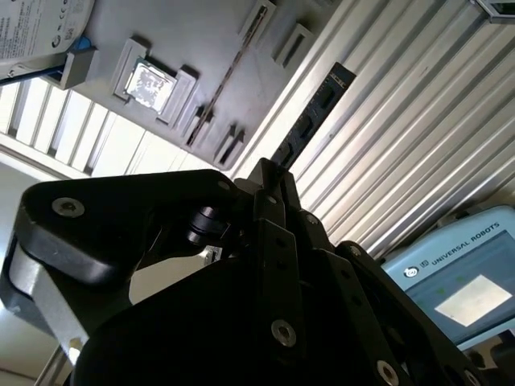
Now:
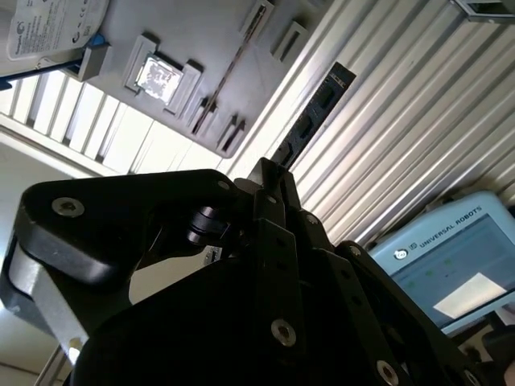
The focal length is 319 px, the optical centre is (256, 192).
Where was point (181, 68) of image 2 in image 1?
[174, 75]
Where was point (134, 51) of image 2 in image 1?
[123, 56]
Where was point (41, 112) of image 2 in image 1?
[24, 121]
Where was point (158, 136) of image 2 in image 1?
[151, 146]
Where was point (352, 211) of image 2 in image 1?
[358, 226]
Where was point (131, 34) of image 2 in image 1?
[119, 37]
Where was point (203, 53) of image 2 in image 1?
[198, 58]
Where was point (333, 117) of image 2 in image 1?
[340, 127]
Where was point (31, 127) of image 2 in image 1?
[14, 137]
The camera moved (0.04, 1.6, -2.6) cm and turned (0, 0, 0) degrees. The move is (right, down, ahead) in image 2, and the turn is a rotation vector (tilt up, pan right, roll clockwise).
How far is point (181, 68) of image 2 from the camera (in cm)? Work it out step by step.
Match in image 1: (174, 75)
Lens distortion: small
Without the rotation = (174, 75) rotated by (0, 0, 0) degrees = (174, 75)
Shift in x = 174 - 181 = -7 px, too small to triangulate
Depth ≈ 31.4 cm
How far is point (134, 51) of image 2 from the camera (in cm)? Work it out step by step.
Match in image 1: (123, 56)
Lens distortion: small
Without the rotation = (123, 56) rotated by (0, 0, 0) degrees = (123, 56)
Shift in x = 123 - 134 = -11 px
Pixels from centre = 123 - 256 = -133 px
Depth = (focal length * move right - pixels from centre * move ahead) / shift = (319 * 0.04 - (-133) * (-2.6)) / (-11) = (12.76 - 345.8) / (-11) = -333.04 / (-11) = 30.3 cm
